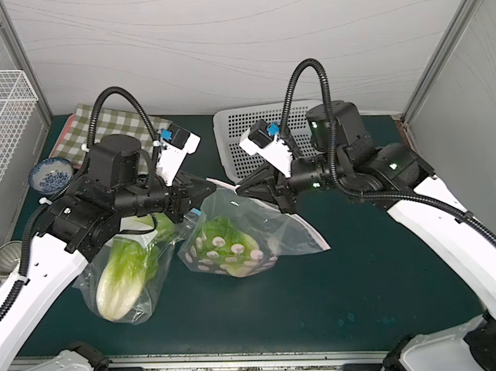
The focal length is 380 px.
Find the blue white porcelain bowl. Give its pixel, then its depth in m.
(52, 179), 1.067 m
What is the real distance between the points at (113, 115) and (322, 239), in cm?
81.0
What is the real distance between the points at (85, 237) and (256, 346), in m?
0.517
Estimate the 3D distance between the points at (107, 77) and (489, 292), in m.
1.024
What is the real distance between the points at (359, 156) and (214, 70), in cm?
68.2
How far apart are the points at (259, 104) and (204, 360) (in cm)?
68.8
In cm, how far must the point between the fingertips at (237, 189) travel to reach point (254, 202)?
3.7
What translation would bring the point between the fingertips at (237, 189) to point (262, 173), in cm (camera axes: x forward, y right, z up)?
-5.4, 3.7, 3.0
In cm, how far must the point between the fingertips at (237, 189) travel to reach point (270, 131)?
14.4
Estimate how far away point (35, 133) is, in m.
1.218
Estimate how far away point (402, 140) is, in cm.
119.0
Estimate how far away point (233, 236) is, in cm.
77.4
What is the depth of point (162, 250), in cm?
88.5
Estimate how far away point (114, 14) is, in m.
0.985
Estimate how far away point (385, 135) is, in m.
1.209
